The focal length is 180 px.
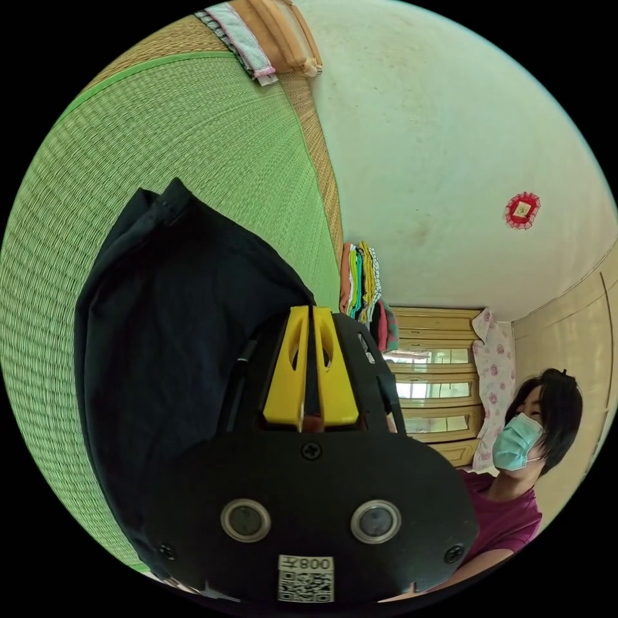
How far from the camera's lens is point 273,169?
0.838 feet

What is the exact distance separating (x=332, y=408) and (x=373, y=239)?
1.274 meters

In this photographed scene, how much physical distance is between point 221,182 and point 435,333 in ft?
7.770

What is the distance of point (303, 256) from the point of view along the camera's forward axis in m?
0.433

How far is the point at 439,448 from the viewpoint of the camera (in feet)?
4.623

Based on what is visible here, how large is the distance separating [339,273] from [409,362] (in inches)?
60.28

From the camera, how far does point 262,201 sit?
0.796ft

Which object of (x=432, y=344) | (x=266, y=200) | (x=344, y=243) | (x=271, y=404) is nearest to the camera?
(x=271, y=404)

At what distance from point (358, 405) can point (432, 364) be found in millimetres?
2307

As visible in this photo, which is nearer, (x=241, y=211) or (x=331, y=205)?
(x=241, y=211)

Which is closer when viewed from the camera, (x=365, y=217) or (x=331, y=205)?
(x=331, y=205)

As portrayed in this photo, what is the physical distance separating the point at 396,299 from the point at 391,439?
2202mm

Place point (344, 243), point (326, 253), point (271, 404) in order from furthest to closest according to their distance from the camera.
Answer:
point (344, 243)
point (326, 253)
point (271, 404)

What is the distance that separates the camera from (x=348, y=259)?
1.094 meters

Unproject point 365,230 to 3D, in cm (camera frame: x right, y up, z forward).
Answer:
(34.9, 54.1, 105.9)

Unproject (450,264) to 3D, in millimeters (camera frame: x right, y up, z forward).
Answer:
(1137, 411, 1185)

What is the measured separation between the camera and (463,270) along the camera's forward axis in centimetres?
121.6

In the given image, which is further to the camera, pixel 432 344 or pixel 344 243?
pixel 432 344

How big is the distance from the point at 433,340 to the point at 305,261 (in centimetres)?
207.8

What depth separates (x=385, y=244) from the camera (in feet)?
3.805

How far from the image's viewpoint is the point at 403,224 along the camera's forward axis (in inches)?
37.17

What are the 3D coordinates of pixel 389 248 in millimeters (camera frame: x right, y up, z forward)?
(563, 477, 1196)

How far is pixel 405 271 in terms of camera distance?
1419 mm
